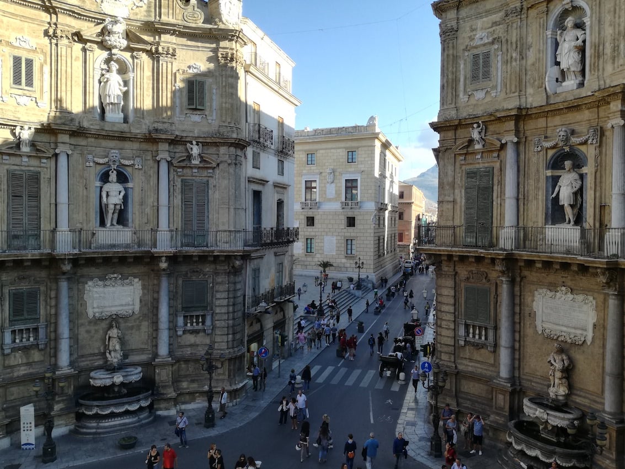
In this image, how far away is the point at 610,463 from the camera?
12.7m

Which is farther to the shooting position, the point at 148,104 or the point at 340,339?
the point at 340,339

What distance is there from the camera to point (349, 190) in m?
47.2

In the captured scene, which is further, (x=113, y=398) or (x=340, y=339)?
(x=340, y=339)

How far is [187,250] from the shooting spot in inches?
742

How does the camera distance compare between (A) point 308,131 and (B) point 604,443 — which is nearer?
(B) point 604,443

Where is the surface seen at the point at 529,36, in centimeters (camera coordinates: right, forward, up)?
(740, 1571, 673)

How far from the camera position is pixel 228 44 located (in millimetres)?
19564

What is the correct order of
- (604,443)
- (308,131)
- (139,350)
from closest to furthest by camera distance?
(604,443)
(139,350)
(308,131)

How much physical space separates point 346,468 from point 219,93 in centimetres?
1511

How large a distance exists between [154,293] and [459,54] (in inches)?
604

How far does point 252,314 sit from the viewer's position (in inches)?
845

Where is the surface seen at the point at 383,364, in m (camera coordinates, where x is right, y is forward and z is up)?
(3.70, 24.19, -6.81)

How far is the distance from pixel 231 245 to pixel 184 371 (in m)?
5.71

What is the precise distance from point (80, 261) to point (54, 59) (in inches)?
300

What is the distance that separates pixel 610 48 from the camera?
13518 mm

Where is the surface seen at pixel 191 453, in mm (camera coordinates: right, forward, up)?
(-4143, 15760, -7466)

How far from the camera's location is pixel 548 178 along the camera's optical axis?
15323mm

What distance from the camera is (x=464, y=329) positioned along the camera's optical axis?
1715cm

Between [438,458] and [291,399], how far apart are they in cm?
586

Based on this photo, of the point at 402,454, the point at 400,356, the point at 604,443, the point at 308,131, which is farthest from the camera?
the point at 308,131

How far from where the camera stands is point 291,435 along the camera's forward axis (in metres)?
17.3

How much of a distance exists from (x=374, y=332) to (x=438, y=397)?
48.3 ft
